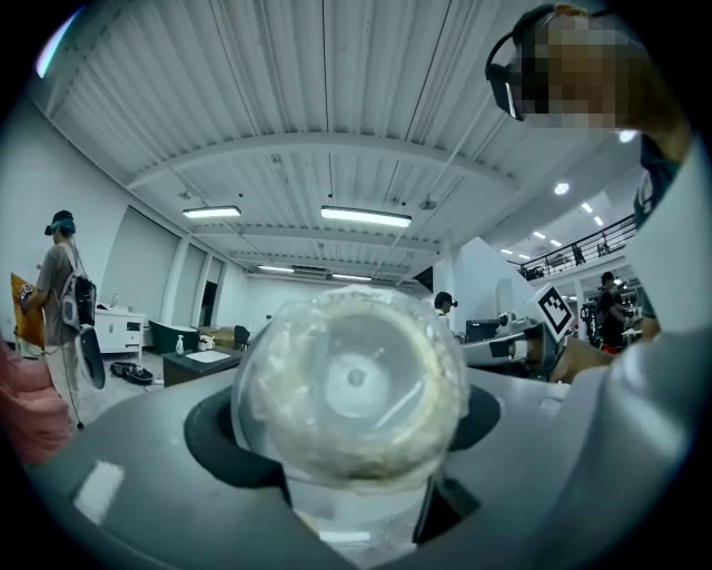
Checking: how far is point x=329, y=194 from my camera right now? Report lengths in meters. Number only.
2.173
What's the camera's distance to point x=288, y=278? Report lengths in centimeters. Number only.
516.3
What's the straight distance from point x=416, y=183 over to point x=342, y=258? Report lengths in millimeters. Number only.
3031
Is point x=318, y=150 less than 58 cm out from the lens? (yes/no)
no
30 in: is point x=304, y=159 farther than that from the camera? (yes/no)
yes
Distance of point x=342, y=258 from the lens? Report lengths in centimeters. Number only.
459.8
